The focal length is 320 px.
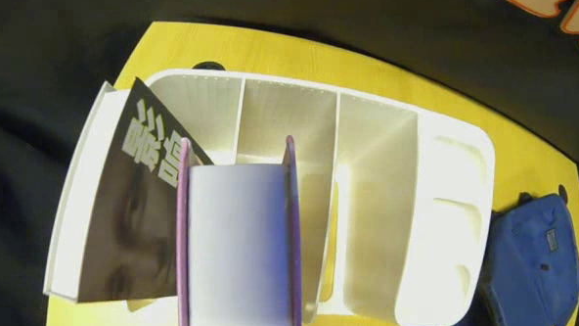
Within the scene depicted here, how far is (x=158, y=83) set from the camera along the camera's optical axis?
0.238 meters

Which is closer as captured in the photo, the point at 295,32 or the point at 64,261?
the point at 64,261

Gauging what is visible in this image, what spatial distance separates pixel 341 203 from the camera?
439 mm

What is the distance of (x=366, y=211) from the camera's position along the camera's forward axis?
1.260ft

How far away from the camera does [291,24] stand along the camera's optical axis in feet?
1.546

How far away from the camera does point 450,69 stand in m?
0.493

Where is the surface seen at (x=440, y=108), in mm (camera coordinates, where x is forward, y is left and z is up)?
(558, -291, 137)

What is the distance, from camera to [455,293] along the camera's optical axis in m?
0.276

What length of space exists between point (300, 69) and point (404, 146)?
25.2 centimetres

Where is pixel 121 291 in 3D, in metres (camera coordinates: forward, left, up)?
(0.162, 0.106, -0.087)

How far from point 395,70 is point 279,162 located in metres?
0.321

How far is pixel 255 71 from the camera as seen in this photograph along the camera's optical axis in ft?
1.541

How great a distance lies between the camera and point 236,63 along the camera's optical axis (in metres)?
0.467

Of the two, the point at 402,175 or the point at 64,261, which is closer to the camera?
the point at 64,261

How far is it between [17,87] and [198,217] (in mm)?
558

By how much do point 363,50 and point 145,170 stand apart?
1.502 feet

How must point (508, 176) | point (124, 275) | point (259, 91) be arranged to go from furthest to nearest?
point (508, 176) > point (259, 91) > point (124, 275)

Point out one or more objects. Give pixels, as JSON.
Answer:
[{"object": "blue fabric schoolbag", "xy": [524, 287]}]
